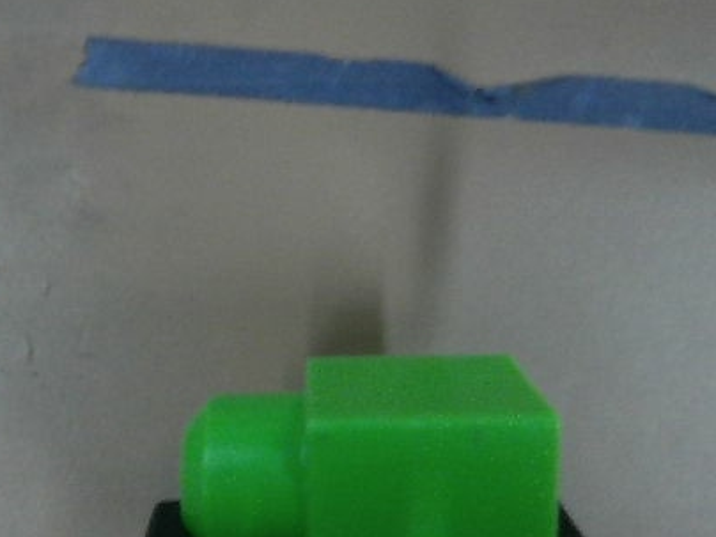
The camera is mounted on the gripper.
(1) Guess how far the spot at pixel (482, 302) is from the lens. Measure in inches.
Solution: Close to 7.1 in.
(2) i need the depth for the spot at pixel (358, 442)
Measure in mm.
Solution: The depth is 126 mm.
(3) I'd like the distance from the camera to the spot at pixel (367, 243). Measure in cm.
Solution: It's roughly 17.6 cm from the lens.
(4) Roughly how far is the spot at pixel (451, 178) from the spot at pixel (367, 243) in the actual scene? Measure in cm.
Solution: The distance is about 2.2 cm.
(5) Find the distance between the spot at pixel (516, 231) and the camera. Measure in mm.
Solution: 179 mm from the camera.
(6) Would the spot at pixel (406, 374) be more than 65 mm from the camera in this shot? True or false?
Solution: True
